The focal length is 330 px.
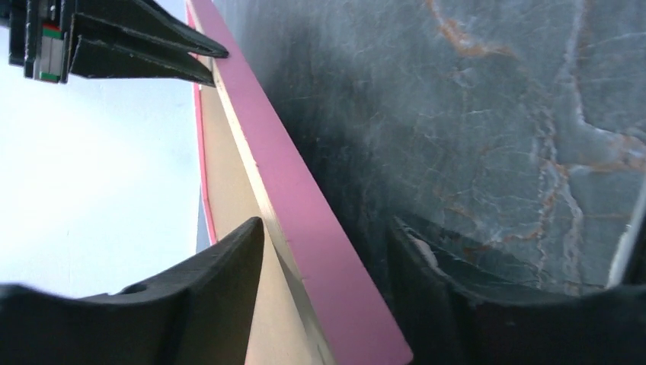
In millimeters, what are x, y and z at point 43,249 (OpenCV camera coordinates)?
(-557, 129, 637)

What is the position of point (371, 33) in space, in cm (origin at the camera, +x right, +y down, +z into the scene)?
(2.6, -9.2, 19.9)

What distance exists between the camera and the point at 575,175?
0.104 metres

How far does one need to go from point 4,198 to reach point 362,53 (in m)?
0.728

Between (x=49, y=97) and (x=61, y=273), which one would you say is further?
(x=61, y=273)

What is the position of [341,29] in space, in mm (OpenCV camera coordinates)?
(9, -108, 228)

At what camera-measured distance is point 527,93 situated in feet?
0.387

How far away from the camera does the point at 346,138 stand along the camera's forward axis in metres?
0.219

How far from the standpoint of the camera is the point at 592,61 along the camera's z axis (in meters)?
0.101

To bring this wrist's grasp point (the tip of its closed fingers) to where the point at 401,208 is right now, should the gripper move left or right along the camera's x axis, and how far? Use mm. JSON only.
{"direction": "right", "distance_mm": 40}

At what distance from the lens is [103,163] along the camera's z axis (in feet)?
2.129

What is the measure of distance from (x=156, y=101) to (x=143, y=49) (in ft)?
1.791

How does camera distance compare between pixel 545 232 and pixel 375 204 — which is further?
pixel 375 204

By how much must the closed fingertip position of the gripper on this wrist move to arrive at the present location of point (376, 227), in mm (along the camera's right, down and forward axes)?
(30, 7, 41)

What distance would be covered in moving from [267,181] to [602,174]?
0.369 feet

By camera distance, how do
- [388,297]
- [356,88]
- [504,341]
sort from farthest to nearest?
[356,88], [388,297], [504,341]

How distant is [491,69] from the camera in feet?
0.428

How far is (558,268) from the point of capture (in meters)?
0.108

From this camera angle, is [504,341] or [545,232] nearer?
[504,341]

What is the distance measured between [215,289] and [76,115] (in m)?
0.705

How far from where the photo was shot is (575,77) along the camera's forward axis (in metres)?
0.105

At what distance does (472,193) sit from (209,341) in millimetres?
111

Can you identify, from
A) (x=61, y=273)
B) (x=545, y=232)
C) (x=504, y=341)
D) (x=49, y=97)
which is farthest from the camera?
(x=61, y=273)

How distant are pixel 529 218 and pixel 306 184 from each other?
83mm

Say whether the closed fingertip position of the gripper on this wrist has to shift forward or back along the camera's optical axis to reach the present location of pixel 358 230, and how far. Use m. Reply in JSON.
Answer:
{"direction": "forward", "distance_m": 0.056}

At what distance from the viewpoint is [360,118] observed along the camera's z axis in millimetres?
206

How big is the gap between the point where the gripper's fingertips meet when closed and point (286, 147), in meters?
0.039
